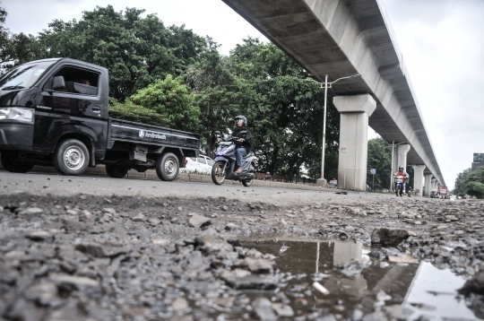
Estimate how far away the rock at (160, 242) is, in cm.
224.6
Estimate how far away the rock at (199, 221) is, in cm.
312.7
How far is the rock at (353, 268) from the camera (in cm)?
207.8
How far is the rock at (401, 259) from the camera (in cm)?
238.3
